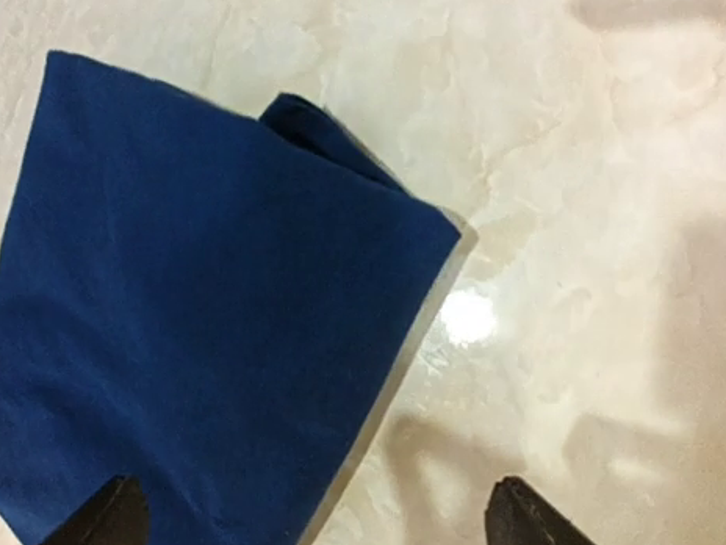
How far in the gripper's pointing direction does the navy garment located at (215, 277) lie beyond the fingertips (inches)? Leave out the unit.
3.3
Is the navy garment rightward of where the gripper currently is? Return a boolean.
False
